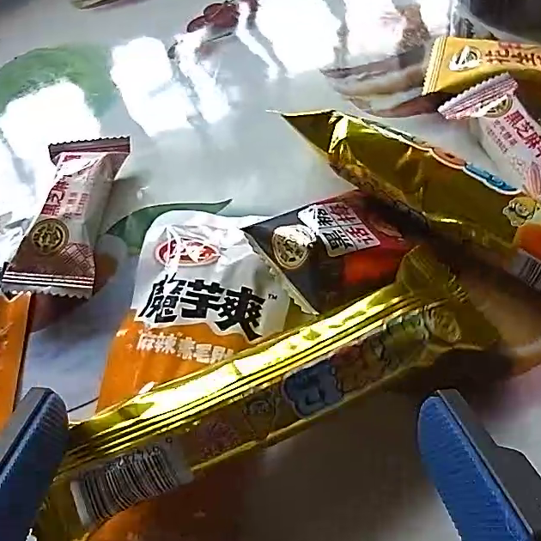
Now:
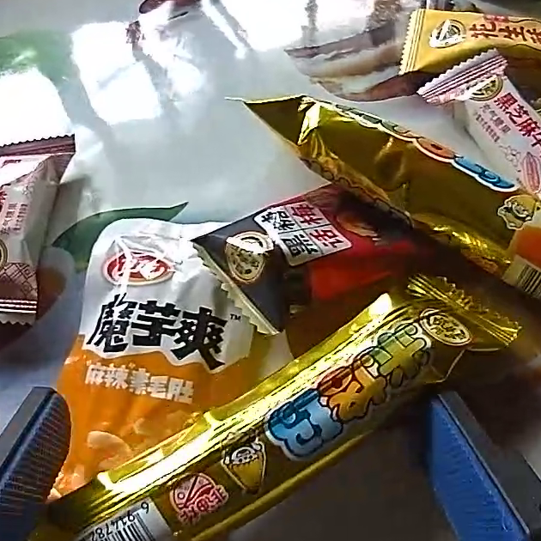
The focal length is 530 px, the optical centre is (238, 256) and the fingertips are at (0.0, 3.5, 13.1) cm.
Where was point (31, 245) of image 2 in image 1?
[89, 229]
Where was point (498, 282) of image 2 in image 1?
[502, 274]
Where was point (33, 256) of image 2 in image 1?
[91, 239]
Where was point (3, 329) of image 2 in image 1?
[60, 302]
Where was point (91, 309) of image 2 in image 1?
[143, 287]
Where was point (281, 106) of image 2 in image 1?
[312, 119]
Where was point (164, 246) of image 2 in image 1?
[210, 234]
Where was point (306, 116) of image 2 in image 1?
[336, 128]
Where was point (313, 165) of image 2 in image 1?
[341, 171]
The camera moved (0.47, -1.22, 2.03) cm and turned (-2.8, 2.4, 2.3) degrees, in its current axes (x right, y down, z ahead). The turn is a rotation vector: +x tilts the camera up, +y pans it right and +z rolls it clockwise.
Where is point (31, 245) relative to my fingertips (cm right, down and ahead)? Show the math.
Match in image 1: (89, 229)
Lens distortion: large, but it has little effect on this depth
Corrected for the turn = (89, 229) rotated by (2.8, -2.4, -2.3) degrees = (63, 209)
Parallax in y = 209 − 245 = -36 px
Pixels from centre = 209 − 256 = -47 px
Depth = (focal length × move down − pixels from centre × move ahead) / parallax = (530 × (-1.22) − (-47) × 2.03) / (-36) = (-646.6 − (-95.41)) / (-36) = -551.19 / (-36) = 15.3 cm
Right of the camera ≈ -6.3 cm
Down from the camera ≈ -0.3 cm
From the fingertips = (right, down, depth) − fingertips = (-6.3, -0.3, 15.3) − (0.0, 3.5, 13.1) = (-6.3, -3.8, 2.2) cm
Between the fingers? no
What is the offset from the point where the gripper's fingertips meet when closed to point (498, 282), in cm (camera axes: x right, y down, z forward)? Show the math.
Match in image 1: (502, 274)
Lens distortion: large, but it has little effect on this depth
Corrected for the turn = (502, 274) rotated by (2.8, -2.4, -2.3) degrees = (475, 238)
Parallax in y = 238 − 282 = -44 px
Pixels from centre = 238 − 256 = -18 px
Depth = (focal length × move down − pixels from centre × move ahead) / parallax = (530 × (-1.22) − (-18) × 2.03) / (-44) = (-646.6 − (-36.54)) / (-44) = -610.06 / (-44) = 13.9 cm
Right of the camera ≈ 7.5 cm
Down from the camera ≈ 0.7 cm
From the fingertips = (right, down, depth) − fingertips = (7.5, 0.7, 13.9) − (0.0, 3.5, 13.1) = (7.5, -2.8, 0.8) cm
Between the fingers? no
